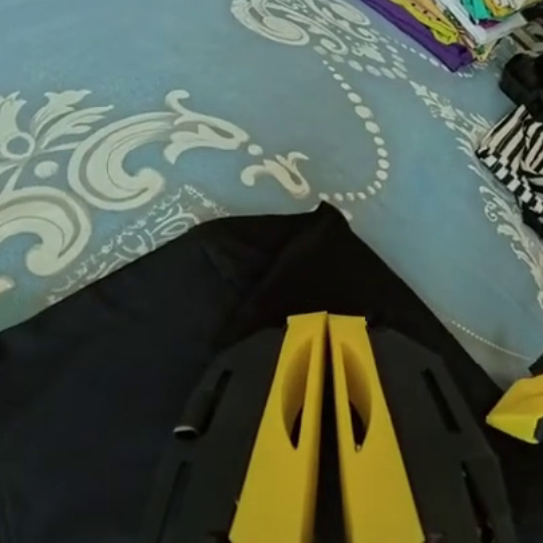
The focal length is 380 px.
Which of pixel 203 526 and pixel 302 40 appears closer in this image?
pixel 203 526

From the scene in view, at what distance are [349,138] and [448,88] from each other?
9.67 inches

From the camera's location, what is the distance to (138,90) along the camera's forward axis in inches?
9.77

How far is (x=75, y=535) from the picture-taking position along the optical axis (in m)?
0.118

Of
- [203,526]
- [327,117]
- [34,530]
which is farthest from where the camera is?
[327,117]

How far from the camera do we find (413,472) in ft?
0.210

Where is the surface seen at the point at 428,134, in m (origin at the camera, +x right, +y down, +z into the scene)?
(0.151, -0.142, 0.345)

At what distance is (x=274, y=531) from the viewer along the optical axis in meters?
0.057

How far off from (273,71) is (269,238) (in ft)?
0.609

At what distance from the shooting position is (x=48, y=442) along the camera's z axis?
131mm

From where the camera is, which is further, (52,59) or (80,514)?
(52,59)

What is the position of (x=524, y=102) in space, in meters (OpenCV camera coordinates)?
(0.392, -0.292, 0.491)

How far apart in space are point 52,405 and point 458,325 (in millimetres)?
245

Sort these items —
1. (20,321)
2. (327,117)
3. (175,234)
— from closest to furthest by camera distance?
(20,321) < (175,234) < (327,117)

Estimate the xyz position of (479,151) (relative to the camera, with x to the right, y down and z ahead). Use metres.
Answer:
(0.215, -0.135, 0.354)

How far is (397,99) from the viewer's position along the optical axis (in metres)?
0.358

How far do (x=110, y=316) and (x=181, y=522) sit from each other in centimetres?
12.2

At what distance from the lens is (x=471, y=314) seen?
247 mm

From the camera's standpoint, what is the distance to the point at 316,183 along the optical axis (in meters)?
0.258

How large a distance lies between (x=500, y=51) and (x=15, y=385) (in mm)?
943

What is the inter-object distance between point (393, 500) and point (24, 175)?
0.763 ft

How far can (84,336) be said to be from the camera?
156 millimetres

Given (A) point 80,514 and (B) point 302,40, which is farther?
(B) point 302,40
